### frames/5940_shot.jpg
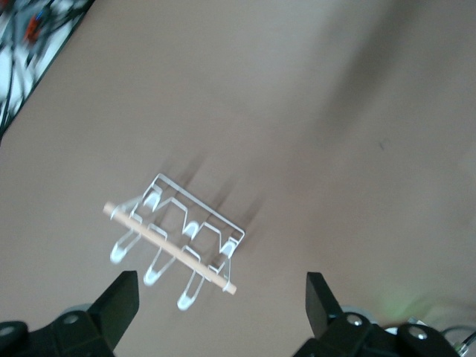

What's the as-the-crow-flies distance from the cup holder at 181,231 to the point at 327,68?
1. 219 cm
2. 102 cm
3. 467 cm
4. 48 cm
4
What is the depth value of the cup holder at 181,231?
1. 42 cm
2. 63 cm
2
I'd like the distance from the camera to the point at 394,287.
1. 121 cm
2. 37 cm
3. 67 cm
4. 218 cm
3
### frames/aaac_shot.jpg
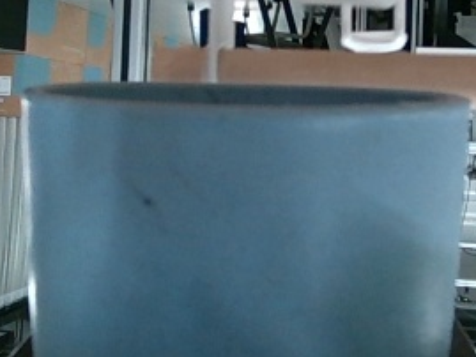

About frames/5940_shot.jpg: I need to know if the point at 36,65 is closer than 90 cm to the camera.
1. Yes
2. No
1
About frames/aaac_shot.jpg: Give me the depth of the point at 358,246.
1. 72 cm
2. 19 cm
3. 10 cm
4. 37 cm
3
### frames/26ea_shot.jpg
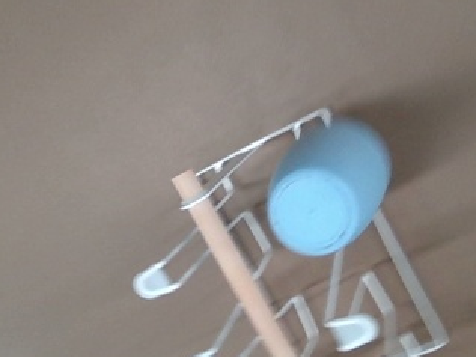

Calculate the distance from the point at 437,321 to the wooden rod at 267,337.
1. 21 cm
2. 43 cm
1
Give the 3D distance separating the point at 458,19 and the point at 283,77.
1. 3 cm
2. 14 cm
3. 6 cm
2
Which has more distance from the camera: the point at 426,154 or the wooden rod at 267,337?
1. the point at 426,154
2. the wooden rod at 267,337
1
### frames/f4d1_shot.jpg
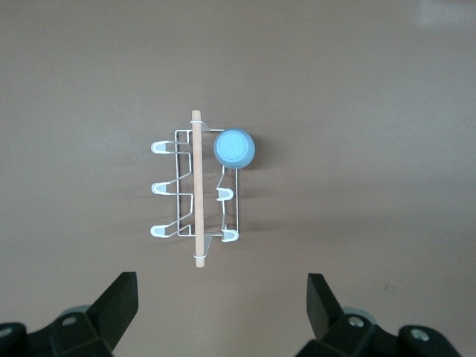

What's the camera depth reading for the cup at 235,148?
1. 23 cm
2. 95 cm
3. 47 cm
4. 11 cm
3
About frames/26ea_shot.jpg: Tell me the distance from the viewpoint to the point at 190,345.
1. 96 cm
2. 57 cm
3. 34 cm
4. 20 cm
2
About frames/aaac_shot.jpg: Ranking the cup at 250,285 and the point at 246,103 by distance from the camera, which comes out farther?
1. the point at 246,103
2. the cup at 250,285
1
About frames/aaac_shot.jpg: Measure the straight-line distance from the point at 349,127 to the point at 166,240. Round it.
3 cm.
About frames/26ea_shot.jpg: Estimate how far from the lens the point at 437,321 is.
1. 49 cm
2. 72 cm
1
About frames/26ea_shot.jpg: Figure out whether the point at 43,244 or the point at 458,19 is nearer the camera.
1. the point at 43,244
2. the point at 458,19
2
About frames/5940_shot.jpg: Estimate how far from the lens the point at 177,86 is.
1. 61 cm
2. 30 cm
1
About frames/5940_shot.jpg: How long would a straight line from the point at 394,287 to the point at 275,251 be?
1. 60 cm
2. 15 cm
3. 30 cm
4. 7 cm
3
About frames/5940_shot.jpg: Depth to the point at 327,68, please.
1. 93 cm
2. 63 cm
2
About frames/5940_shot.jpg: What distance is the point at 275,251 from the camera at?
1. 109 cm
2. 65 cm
2
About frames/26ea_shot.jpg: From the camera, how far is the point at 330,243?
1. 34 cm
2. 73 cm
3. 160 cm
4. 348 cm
1
